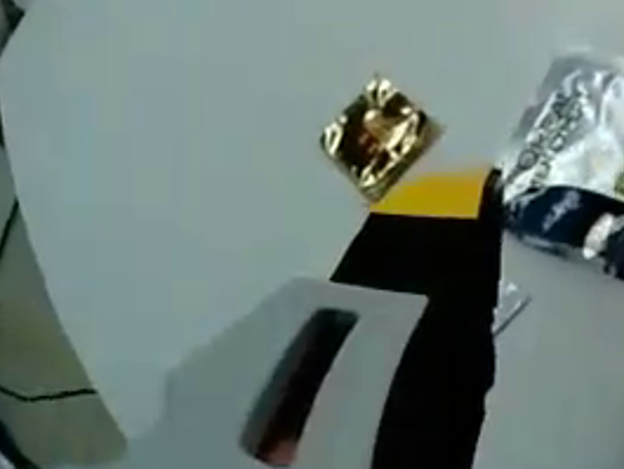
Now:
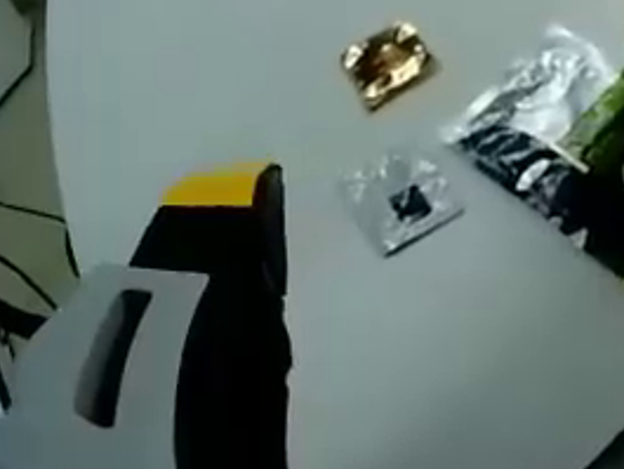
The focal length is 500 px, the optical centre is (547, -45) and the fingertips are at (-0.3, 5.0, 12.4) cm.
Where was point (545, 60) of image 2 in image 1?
[566, 87]
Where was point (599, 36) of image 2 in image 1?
[621, 42]
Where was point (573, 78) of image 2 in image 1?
[607, 103]
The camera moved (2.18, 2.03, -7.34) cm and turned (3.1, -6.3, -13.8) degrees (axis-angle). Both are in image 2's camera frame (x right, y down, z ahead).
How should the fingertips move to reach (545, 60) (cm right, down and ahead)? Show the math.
Match in image 1: (566, 87)
Lens distortion: small
With the camera's turn undone = (566, 87) rotated by (-3.1, 6.3, 13.8) degrees = (585, 125)
Parallax in y = 125 − 60 = 65 px
Pixels from centre = 125 − (-45) = 170 px
Depth = (focal length × move down − pixels from centre × move ahead) / parallax = (500 × 2.03 − 170 × (-7.34)) / 65 = (1015 − (-1247.8)) / 65 = 2262.8 / 65 = 34.8 cm
Right of the camera = (x − centre x) × depth / focal length = (545 − 547) × 34.8 / 500 = -0.1 cm
Down from the camera = (y − centre y) × depth / focal length = (60 − (-45)) × 34.8 / 500 = 7.3 cm
Offset = (right, down, depth) − fingertips = (-0.1, 7.3, 34.8) − (-0.3, 5.0, 12.4) = (0.2, 2.3, 22.4) cm
If I closed now, would that point be between the fingertips? no
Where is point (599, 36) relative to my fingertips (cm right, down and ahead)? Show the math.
Match in image 1: (621, 42)
Lens distortion: small
With the camera's turn undone = (621, 42) rotated by (-3.1, 6.3, 13.8) degrees = (652, 94)
Parallax in y = 94 − 36 = 58 px
Pixels from centre = 94 − (-45) = 139 px
Depth = (focal length × move down − pixels from centre × move ahead) / parallax = (500 × 2.03 − 139 × (-7.34)) / 58 = (1015 − (-1020.26)) / 58 = 2035.26 / 58 = 35.1 cm
Right of the camera = (x − centre x) × depth / focal length = (599 − 547) × 35.1 / 500 = 3.7 cm
Down from the camera = (y − centre y) × depth / focal length = (36 − (-45)) × 35.1 / 500 = 5.7 cm
Offset = (right, down, depth) − fingertips = (3.7, 5.7, 35.1) − (-0.3, 5.0, 12.4) = (4.0, 0.7, 22.7) cm
If I closed now, would that point be between the fingertips? no
